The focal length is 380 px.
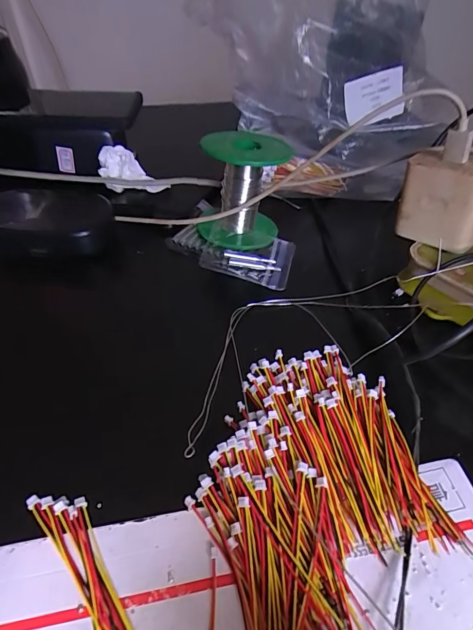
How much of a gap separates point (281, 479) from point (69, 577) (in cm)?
10.2

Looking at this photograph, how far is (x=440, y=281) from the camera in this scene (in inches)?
10.23

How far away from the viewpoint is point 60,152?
0.343m

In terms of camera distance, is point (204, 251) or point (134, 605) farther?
point (204, 251)

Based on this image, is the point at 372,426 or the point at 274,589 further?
the point at 372,426

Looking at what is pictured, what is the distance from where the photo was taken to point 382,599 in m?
0.166

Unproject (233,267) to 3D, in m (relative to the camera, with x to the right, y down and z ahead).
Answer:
(-0.002, -0.037, 0.298)

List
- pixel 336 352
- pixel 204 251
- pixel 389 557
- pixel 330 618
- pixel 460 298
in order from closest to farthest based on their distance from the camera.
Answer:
1. pixel 330 618
2. pixel 389 557
3. pixel 336 352
4. pixel 460 298
5. pixel 204 251

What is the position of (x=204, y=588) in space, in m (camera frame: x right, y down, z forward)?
(-0.014, 0.118, 0.165)

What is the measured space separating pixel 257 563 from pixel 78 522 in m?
0.085

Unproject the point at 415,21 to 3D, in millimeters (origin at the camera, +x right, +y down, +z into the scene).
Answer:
(185, -304, 395)

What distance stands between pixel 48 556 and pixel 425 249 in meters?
0.290

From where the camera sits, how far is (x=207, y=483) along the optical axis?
186 millimetres

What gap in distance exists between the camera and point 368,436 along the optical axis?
0.666ft

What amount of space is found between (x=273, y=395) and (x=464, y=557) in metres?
0.113

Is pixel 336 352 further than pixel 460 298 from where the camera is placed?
No

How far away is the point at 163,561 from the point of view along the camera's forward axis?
17.1cm

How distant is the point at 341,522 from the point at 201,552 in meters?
0.068

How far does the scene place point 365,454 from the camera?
196 millimetres

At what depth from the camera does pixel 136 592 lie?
163 mm

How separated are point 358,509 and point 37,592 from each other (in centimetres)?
14.6

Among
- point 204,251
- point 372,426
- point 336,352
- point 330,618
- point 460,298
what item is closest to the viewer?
point 330,618

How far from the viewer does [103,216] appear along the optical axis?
0.313 metres
